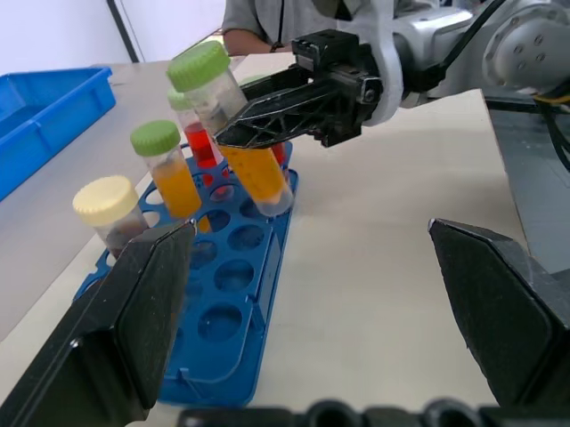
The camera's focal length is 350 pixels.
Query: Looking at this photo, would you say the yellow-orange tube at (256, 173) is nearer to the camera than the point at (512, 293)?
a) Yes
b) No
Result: b)
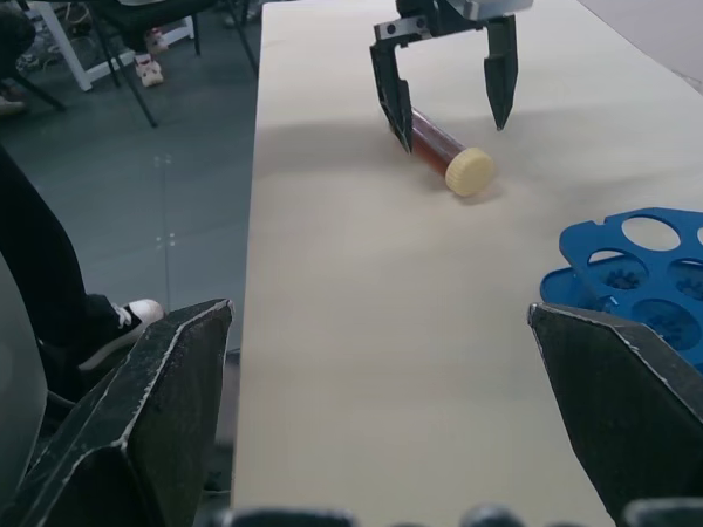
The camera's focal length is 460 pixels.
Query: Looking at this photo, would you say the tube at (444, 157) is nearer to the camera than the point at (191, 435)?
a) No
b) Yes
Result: a)
